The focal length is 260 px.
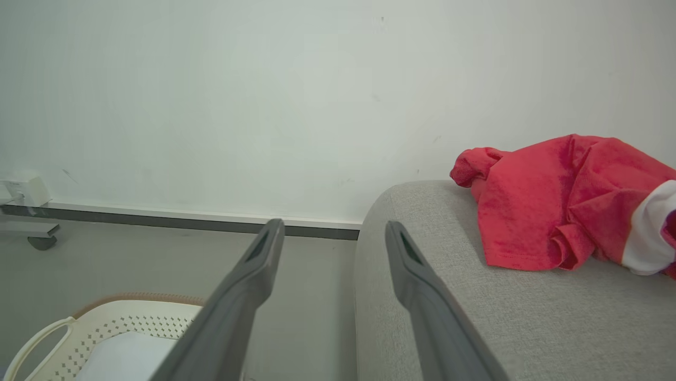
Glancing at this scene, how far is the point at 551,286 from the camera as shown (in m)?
0.24

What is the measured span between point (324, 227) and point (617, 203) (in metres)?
0.67

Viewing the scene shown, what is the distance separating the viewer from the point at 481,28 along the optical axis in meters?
0.53

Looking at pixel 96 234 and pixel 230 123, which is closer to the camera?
pixel 230 123

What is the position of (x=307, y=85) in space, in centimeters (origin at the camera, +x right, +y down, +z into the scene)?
(-6.9, -29.5, 60.7)

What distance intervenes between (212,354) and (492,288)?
27.4 cm

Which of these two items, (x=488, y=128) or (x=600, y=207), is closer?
(x=600, y=207)

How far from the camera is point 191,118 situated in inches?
25.82

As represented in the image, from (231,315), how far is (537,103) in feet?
2.66

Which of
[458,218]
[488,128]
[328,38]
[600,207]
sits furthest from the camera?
[488,128]

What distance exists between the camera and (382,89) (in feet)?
1.99

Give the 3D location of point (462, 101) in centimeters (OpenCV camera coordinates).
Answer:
(30.8, -26.4, 61.6)

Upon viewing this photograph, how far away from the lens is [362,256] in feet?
1.49

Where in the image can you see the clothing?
(555, 201)

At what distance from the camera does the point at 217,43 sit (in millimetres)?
564

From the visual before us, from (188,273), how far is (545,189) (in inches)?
31.17

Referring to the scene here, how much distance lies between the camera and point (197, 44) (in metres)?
0.56

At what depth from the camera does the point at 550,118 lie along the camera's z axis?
0.63 m

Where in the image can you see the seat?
(475, 313)
